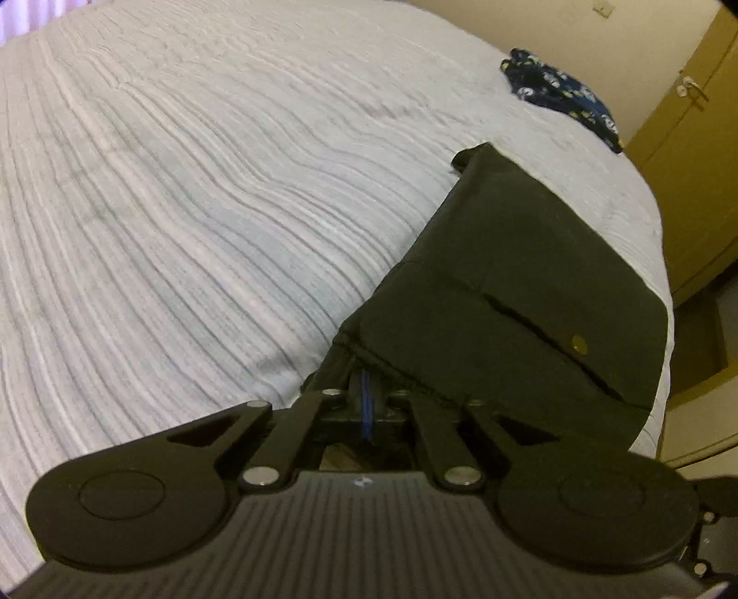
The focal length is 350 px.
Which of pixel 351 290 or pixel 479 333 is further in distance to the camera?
pixel 351 290

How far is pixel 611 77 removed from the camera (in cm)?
99.4

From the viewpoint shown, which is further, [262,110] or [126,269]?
[262,110]

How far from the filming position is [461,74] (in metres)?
0.506

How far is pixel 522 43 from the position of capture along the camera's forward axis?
114.6 cm

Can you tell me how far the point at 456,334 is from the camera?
15.4cm

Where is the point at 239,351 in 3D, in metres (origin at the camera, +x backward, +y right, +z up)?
(-0.169, -0.062, -0.027)

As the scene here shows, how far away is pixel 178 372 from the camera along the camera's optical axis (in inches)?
6.16

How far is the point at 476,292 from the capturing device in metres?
0.169

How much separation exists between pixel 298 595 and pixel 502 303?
162 millimetres

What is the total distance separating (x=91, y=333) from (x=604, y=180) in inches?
25.61

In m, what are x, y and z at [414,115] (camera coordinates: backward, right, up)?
(-0.355, 0.060, 0.209)

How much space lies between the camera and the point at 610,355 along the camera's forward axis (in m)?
0.178

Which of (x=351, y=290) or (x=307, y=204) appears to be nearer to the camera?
(x=351, y=290)

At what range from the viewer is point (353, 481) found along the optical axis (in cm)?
6.2

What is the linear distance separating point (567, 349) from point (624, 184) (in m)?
0.528

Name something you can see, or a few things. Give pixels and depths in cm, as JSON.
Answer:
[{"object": "white ribbed bed", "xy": [207, 207], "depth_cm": 22.3}]

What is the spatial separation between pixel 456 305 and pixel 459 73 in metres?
0.545
